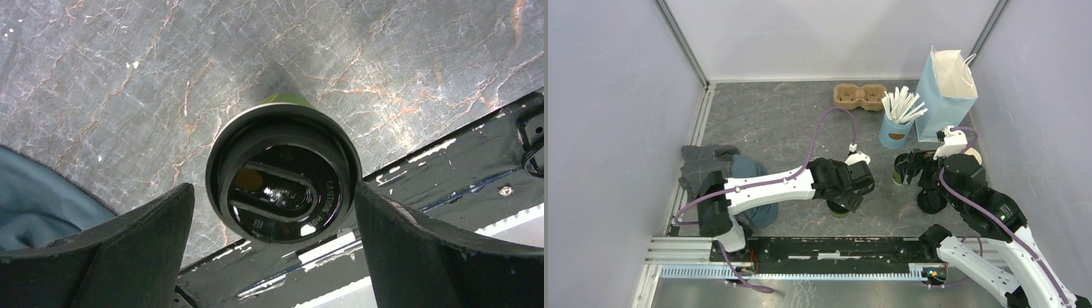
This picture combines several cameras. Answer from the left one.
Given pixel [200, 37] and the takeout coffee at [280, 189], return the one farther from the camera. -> pixel [200, 37]
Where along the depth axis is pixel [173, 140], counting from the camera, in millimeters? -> 277
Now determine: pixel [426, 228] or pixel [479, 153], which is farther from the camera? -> pixel [479, 153]
